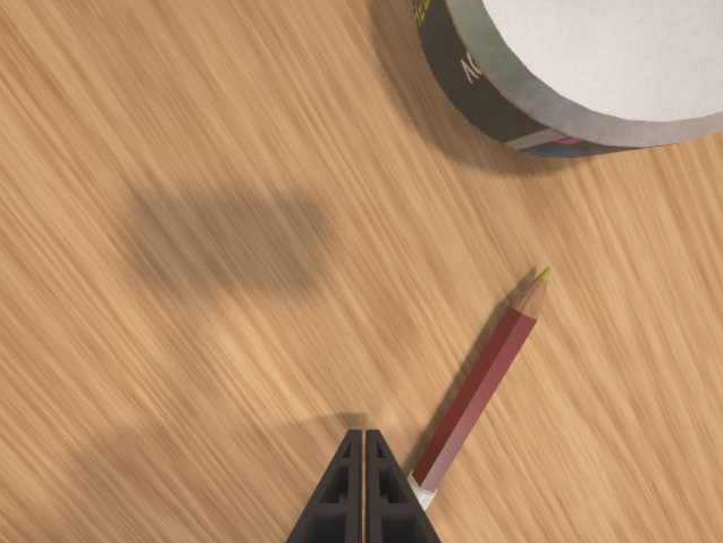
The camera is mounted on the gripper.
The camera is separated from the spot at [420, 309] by 11.1 cm.
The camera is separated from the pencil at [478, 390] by 10.7 cm.
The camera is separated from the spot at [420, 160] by 10.1 cm.
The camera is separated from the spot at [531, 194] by 10.3 cm.
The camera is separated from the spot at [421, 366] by 11.5 cm.
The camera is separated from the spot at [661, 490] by 12.5 cm.
